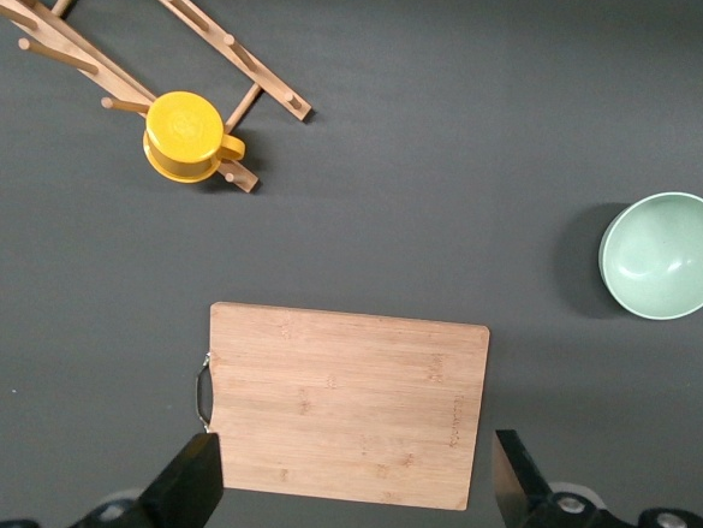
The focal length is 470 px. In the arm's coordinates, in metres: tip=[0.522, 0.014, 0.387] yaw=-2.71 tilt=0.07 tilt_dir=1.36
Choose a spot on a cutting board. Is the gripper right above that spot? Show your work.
Cutting board: at (351, 407)
Where the gripper would land: (393, 290)
Error right in the picture ≈ -0.053 m
Error up in the picture ≈ -0.141 m
Picture right, in the arm's axes = (cos(yaw), sin(yaw)) = (cos(-2.71), sin(-2.71)) = (-0.908, -0.418)
Picture up, in the arm's axes = (-sin(yaw), cos(yaw)) = (0.418, -0.908)
Move = error right × picture right + error up × picture up = -0.053 × (-0.908, -0.418) + (-0.141) × (0.418, -0.908) = (-0.011, 0.150) m
New position = tip + move = (0.522, 0.014) + (-0.011, 0.150) = (0.511, 0.164) m
Length of the move = √((-0.011)² + 0.150²) = 0.150 m
Lined up (within 0.02 m)? 0.150 ≥ 0.02, so no
